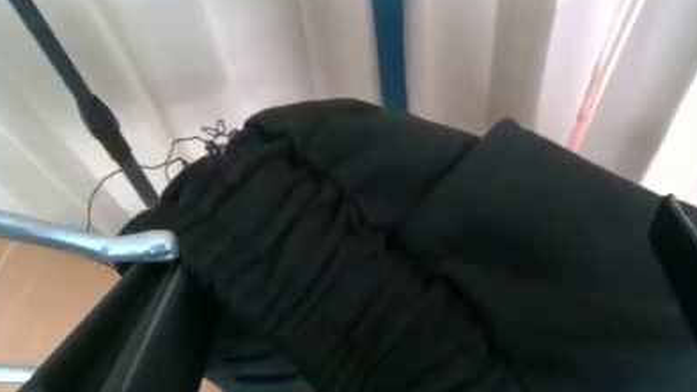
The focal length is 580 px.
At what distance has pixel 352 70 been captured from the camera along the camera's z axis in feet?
2.664

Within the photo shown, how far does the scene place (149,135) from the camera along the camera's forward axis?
3.404 ft

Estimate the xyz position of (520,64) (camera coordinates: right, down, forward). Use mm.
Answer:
(222, -168, 733)

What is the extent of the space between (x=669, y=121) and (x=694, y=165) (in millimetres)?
117

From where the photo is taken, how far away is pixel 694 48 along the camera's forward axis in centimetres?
65.6

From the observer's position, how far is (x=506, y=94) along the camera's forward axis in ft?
2.558

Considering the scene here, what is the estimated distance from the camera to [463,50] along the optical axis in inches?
28.62

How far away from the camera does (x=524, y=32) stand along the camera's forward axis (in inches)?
27.29

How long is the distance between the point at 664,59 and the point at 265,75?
1.772 ft

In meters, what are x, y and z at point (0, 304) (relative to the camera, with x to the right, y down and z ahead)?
(-0.688, 0.218, 1.182)

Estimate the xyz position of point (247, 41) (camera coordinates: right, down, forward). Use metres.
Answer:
(-0.137, -0.211, 0.826)

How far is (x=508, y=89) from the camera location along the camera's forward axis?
30.32 inches

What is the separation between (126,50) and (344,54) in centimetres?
32.5

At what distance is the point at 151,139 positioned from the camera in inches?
41.00

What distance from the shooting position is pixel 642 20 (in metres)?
0.640
